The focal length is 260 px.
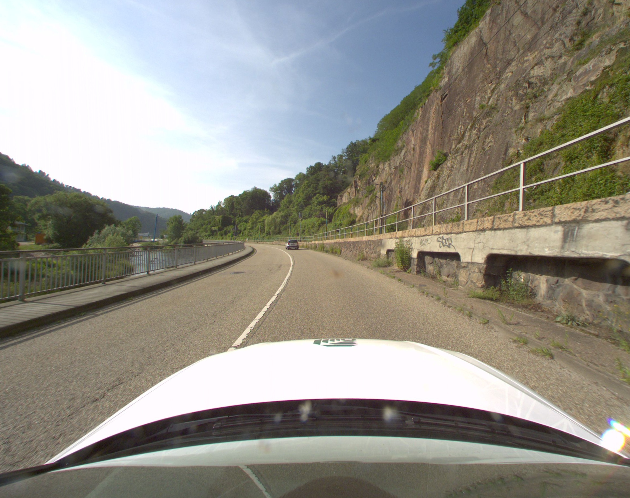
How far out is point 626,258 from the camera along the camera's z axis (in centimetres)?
315

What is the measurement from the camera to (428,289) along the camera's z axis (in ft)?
23.7

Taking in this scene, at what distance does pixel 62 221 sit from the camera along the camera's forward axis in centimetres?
7341

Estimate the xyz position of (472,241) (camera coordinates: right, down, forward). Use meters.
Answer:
(4.09, -0.20, 6.51)

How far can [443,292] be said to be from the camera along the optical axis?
21.5ft

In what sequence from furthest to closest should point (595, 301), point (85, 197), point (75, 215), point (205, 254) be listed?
point (85, 197)
point (75, 215)
point (205, 254)
point (595, 301)

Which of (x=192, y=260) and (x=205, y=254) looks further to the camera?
(x=205, y=254)

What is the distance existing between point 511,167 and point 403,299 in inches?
150

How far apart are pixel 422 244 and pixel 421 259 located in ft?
2.18

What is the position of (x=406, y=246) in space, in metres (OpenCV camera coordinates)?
(3.82, -0.12, 10.63)

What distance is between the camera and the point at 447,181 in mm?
24171

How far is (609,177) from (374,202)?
36188 millimetres

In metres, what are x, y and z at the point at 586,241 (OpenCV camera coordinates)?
(4.07, -0.11, 3.66)

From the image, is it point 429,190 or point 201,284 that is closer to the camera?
point 201,284

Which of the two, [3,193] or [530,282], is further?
[3,193]

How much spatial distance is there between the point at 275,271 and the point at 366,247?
7078mm

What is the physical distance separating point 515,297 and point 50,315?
9.84m

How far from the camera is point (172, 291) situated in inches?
364

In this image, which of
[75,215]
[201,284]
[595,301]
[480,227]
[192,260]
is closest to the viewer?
[595,301]

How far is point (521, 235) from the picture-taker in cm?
493

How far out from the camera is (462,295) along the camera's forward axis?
20.7 feet

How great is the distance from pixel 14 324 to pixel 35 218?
90.6m

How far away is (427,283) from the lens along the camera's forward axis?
26.3ft
